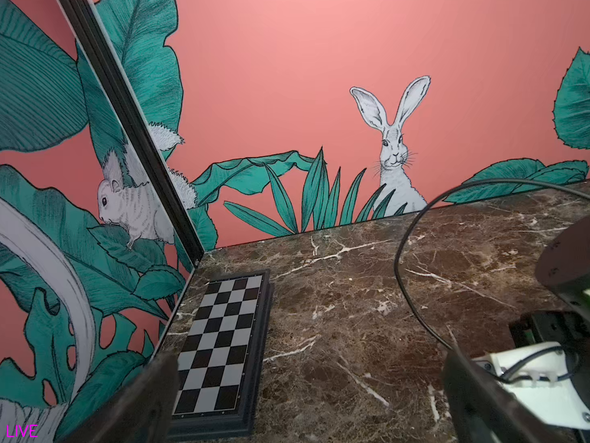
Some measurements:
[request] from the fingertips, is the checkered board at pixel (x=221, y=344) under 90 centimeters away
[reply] Yep
